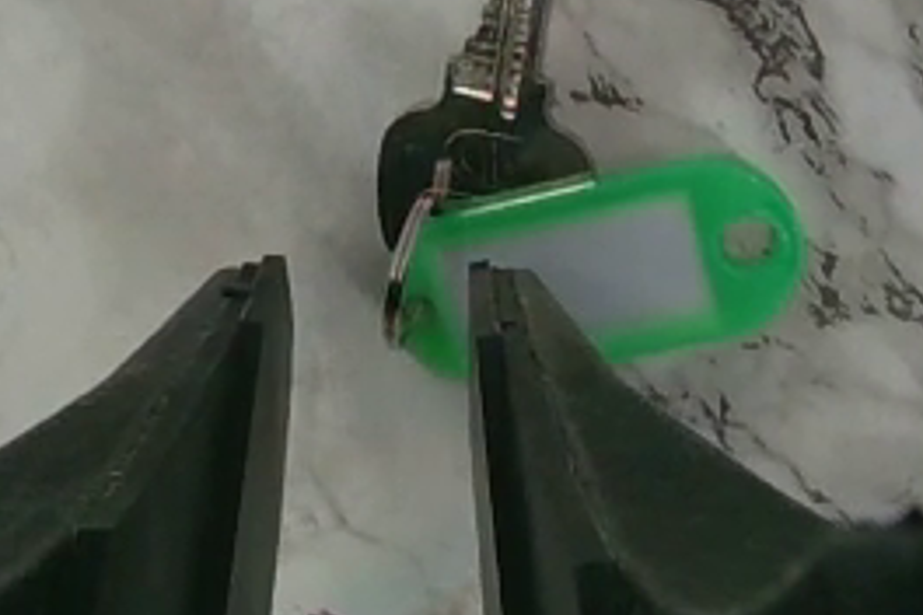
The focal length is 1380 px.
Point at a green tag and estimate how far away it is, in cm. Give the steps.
Location: (676, 253)
Edges: (404, 302), (803, 233)
Apparent size = √((803 - 404)² + (302 - 233)²) = 405 px
Physical size ≈ 4.7 cm
Depth = focal length · physical size / apparent size = 1380 · 4.7 / 405 = 16.0 cm
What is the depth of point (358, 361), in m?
0.172
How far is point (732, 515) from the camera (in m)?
0.079
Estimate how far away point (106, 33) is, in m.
0.167
